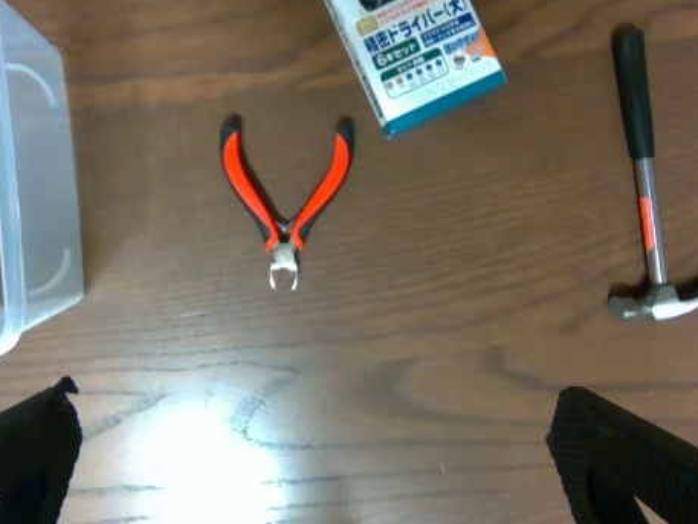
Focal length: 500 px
Would moving the gripper ahead by 10 centimeters carry its fingertips past the pliers at x=281, y=232?
no
Which way, right or left, should the hammer at x=659, y=307 be shifted to be centred horizontally in the image?
left
Seen from the wrist camera, is moving the hammer at x=659, y=307 toward the pliers at x=281, y=232 a move to the right or to the left?
left
